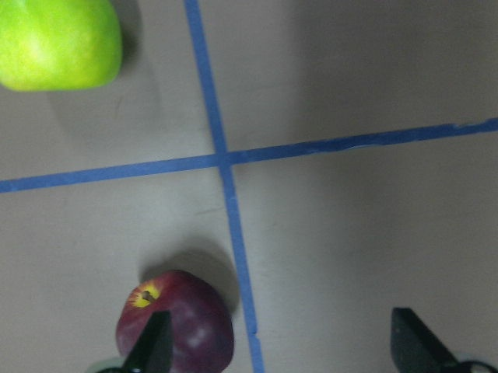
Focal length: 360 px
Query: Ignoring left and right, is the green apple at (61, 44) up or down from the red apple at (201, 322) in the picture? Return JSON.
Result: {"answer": "up"}
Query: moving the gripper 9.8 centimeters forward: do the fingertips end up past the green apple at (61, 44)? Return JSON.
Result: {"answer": true}
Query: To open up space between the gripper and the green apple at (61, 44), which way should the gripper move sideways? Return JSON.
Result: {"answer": "right"}
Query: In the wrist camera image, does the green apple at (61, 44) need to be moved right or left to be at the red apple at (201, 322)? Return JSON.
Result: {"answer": "right"}
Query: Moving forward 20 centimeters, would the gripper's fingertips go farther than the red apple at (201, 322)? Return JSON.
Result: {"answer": true}
